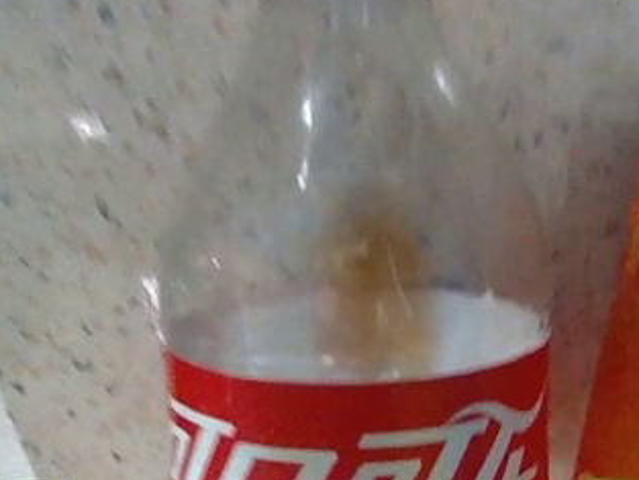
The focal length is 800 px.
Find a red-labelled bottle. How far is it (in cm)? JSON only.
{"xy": [358, 399], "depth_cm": 10.5}
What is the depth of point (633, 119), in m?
0.152
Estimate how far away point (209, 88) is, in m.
0.165
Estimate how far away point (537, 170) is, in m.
0.156
